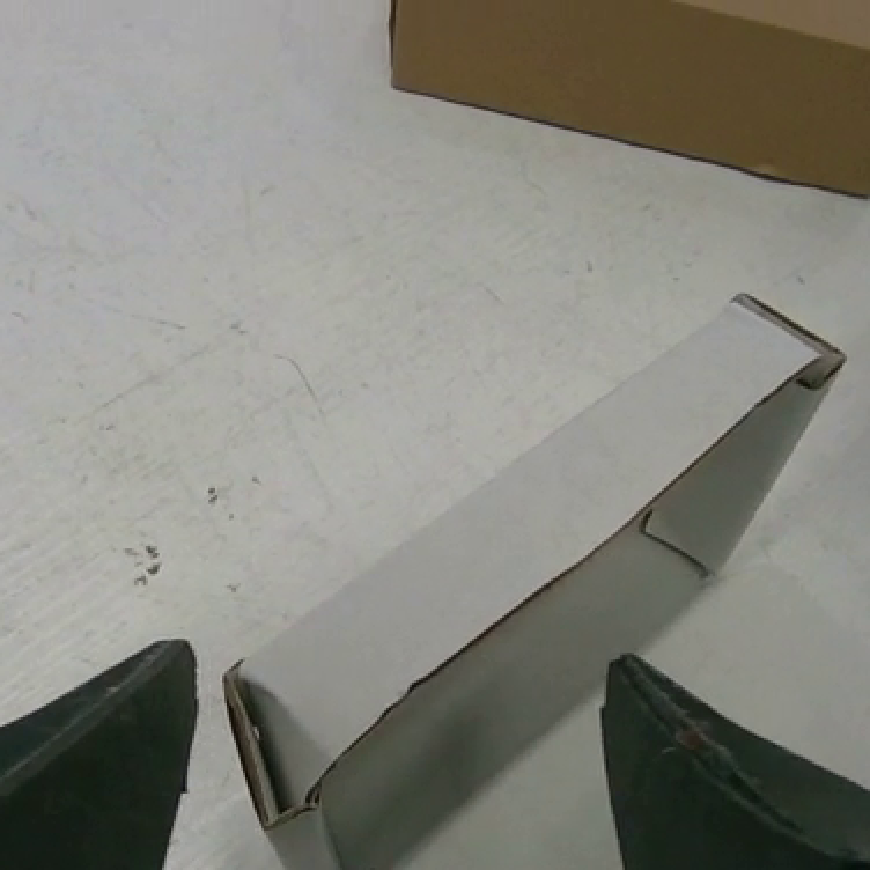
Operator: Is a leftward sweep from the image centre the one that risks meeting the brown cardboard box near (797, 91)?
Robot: no
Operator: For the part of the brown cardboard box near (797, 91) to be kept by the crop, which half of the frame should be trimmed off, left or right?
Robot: left
